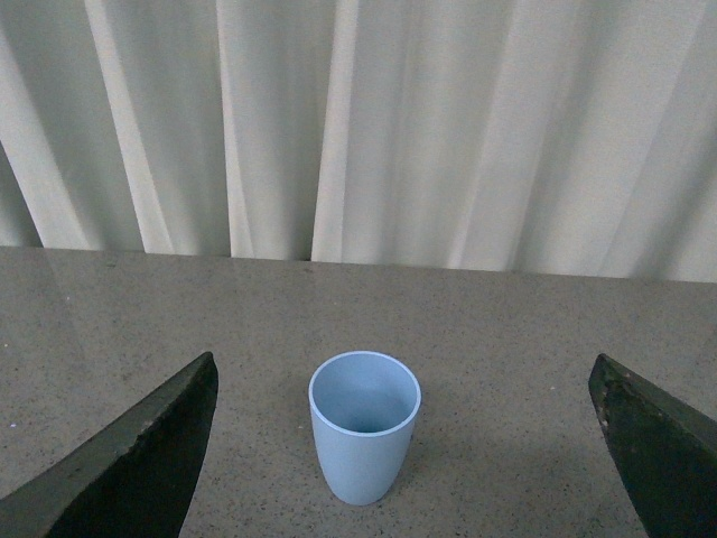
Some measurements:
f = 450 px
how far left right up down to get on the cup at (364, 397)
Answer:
Left 0.3 centimetres and down 20.0 centimetres.
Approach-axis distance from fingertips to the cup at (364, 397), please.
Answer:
Approx. 19.0 centimetres.
